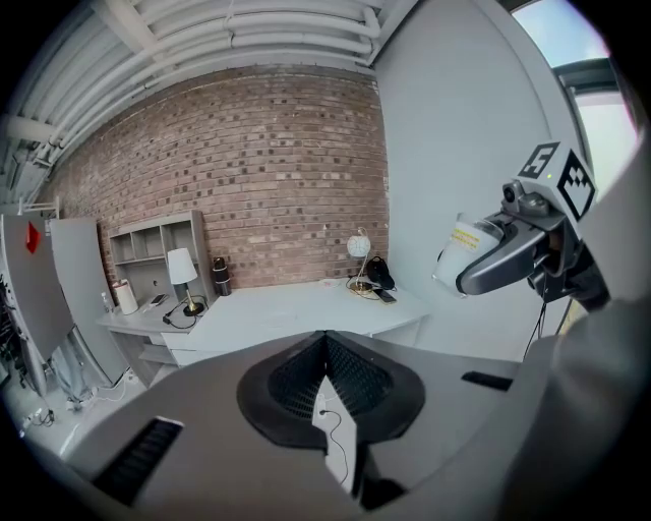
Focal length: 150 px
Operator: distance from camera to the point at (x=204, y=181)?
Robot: about 0.809 m
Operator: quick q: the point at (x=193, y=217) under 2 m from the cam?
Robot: yes
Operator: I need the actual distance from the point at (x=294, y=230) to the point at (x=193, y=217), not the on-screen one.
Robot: about 0.656 m
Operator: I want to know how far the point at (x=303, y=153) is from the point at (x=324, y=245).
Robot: about 0.668 m
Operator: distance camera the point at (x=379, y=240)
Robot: about 1.198 m
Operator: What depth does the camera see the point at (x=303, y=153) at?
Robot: about 0.920 m
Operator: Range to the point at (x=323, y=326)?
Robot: about 0.651 m
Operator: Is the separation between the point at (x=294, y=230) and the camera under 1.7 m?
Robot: yes
